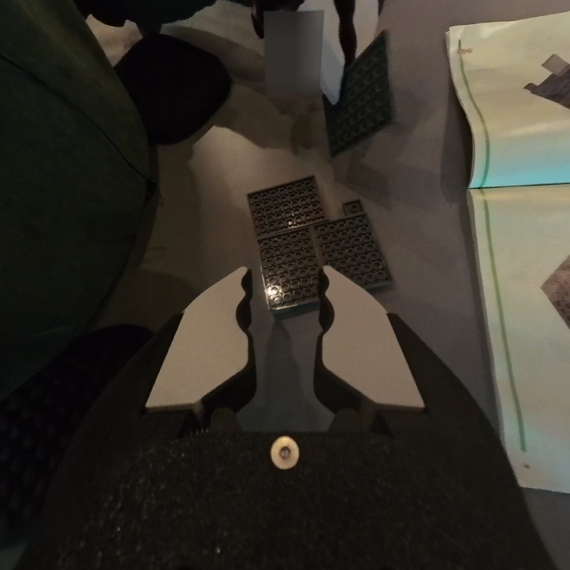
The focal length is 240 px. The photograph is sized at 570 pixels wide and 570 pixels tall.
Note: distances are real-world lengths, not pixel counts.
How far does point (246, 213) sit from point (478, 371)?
8.64 inches

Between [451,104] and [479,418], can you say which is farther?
[451,104]

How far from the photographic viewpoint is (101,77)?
22.3 centimetres

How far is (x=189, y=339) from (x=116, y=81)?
12.43 inches

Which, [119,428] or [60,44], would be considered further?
[60,44]

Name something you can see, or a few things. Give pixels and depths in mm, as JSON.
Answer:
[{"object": "dark green cushion", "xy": [61, 154], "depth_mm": 187}, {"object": "open instruction booklet", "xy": [518, 123], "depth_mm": 179}]

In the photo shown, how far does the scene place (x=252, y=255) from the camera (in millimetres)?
216

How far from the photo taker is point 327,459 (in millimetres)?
48

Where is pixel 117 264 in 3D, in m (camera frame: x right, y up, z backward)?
(-0.165, 0.021, -0.236)

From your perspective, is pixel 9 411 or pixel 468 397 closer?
pixel 468 397

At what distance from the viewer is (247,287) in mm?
118

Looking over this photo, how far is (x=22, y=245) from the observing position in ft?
0.55

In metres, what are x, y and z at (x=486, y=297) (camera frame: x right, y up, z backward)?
(0.140, -0.008, -0.166)

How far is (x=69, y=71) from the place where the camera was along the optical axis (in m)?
0.19

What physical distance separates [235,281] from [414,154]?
20.6 centimetres

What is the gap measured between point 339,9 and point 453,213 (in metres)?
0.17

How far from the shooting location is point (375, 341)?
0.264 feet

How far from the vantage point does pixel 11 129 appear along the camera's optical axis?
0.535 ft
